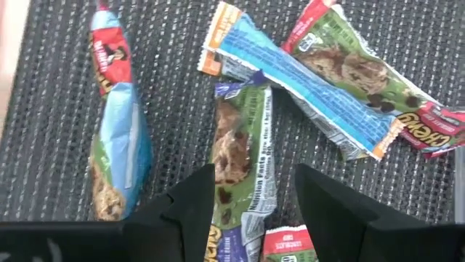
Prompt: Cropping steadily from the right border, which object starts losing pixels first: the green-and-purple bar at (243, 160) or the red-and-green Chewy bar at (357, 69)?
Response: The red-and-green Chewy bar.

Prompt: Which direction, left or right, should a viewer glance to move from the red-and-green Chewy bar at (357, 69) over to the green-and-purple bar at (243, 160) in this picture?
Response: Left.

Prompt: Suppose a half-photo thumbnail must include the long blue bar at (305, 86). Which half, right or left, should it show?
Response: Right.

